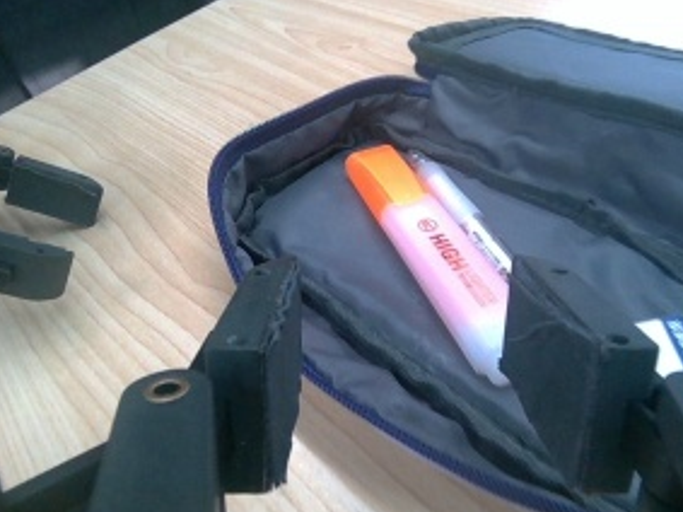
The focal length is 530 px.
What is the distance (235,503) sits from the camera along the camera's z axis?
161 millimetres

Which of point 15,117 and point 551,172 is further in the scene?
point 15,117

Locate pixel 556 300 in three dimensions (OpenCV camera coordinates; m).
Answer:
(0.035, 0.007, 0.083)

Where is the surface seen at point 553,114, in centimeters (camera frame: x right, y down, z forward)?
(8.6, -5.7, 21.0)

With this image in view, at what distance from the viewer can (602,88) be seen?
0.193 meters

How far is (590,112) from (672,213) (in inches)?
1.92

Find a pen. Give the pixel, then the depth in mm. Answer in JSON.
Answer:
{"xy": [466, 220], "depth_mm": 200}

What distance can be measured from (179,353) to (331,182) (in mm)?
98

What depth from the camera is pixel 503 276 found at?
0.180 meters

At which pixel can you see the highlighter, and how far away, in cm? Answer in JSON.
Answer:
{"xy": [440, 274], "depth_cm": 17.9}

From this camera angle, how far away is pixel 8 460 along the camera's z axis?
0.189 meters

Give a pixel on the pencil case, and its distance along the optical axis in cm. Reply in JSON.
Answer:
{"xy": [621, 134], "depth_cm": 19.2}

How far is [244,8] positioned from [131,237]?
0.250 m

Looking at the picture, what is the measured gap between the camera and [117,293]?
0.234 meters

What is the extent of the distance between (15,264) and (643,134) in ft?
0.786

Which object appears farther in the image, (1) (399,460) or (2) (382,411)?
(1) (399,460)

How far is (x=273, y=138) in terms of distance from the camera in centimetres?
22.2

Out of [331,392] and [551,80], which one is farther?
[551,80]

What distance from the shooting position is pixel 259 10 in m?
0.411

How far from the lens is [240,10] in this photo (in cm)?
41.9
